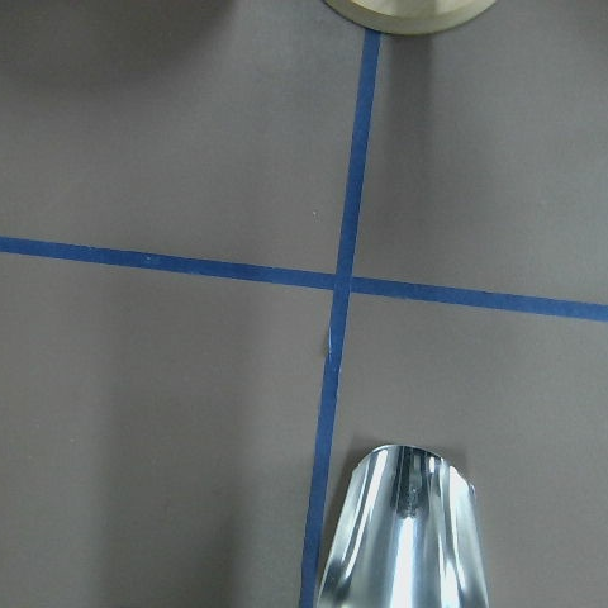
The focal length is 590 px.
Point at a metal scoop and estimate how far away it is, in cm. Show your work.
Pixel: (405, 547)
Endpoints: (337, 526), (475, 526)
Size in the image = 475 - 337 = 138 px
Physical size ≈ 8.0 cm
Depth = focal length × physical size / size in the image = 590 × 8.0 / 138 = 34.2 cm
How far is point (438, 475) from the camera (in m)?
0.348
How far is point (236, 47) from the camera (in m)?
0.370
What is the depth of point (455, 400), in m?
0.358
